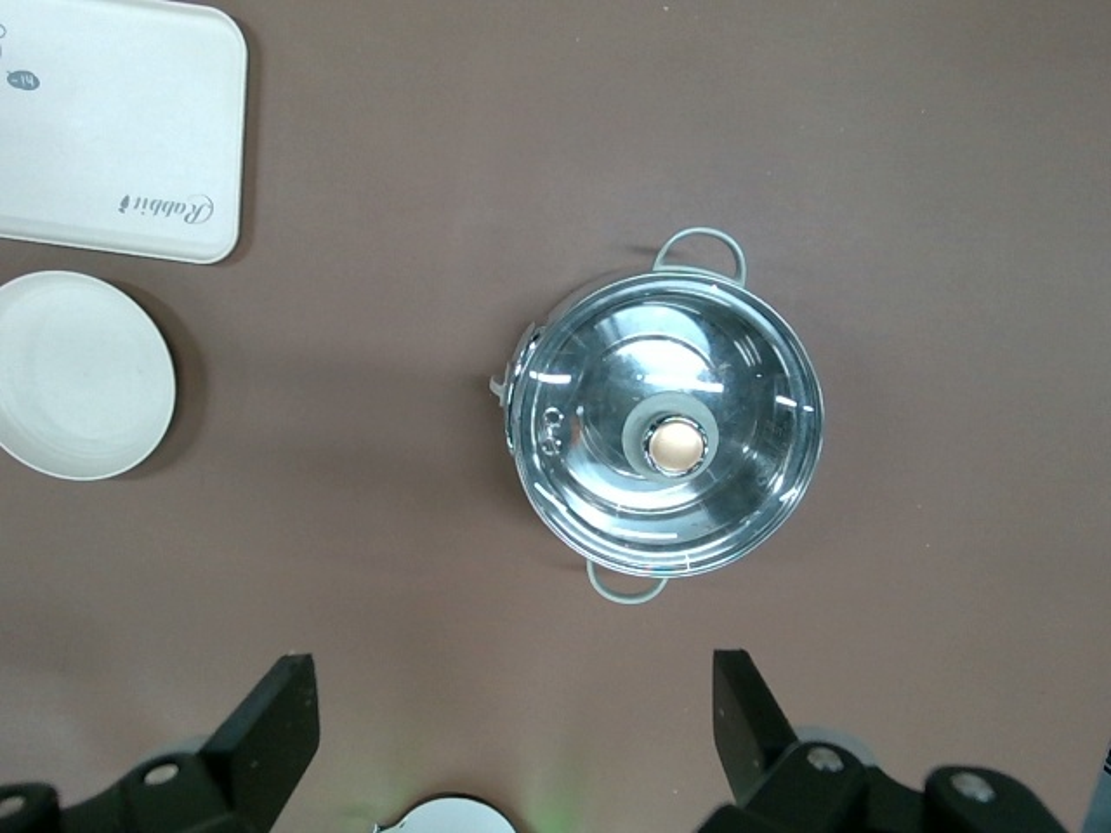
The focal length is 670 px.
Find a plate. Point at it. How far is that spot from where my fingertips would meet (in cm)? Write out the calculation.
Where the fingertips would meet: pixel (515, 663), depth ≈ 16.4 cm
Plate: pixel (87, 368), depth ≈ 64.5 cm
Ahead = object depth - fingertip depth = 64.5 - 16.4 = 48.1 cm
Right of the fingertips ≈ -44.7 cm
Down from the fingertips ≈ -10.9 cm
Distance = sqrt(ahead^2 + right^2 + down^2) = sqrt(48.1^2 + (-44.7)^2 + (-10.9)^2) = 66.6 cm
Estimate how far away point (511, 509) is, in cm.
66.9
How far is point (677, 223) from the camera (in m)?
0.619
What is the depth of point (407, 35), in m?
0.593
